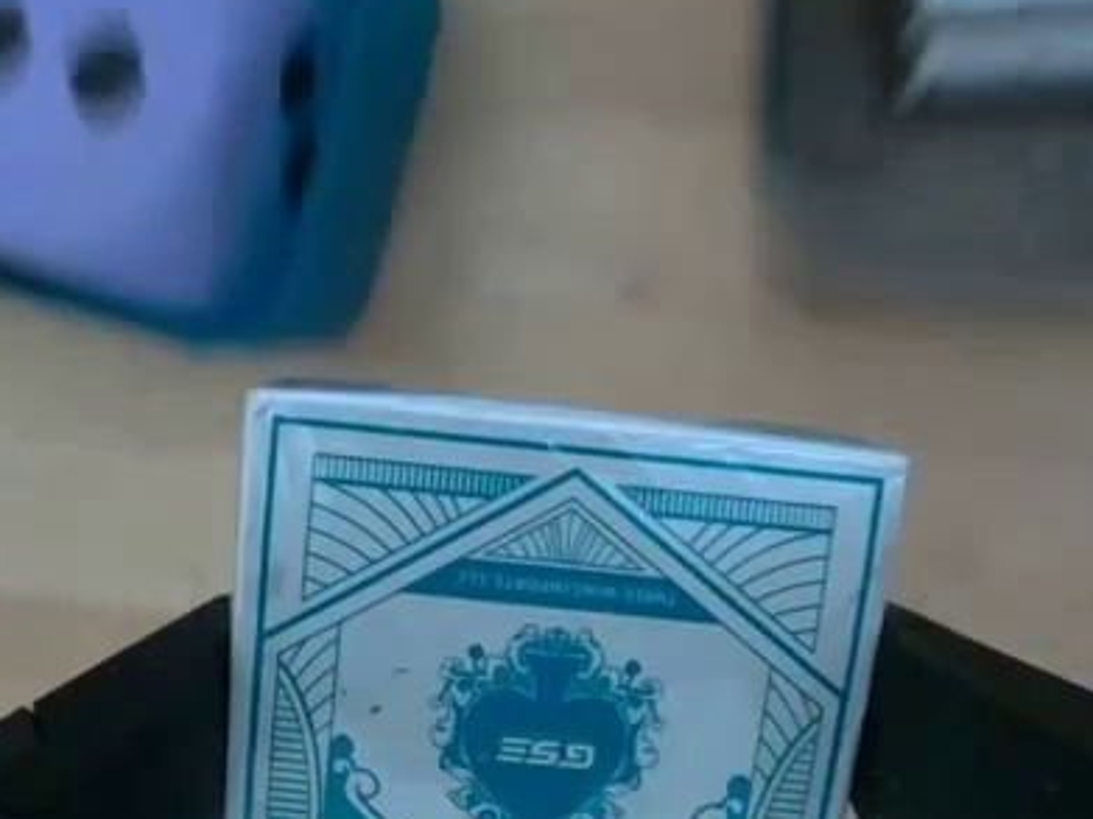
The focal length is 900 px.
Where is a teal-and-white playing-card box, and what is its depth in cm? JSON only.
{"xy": [563, 591], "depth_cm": 8.9}
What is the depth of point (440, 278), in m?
0.241
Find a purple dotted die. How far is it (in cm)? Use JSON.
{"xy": [90, 121], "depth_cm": 17.2}
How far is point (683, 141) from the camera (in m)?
0.226
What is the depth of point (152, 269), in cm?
18.2
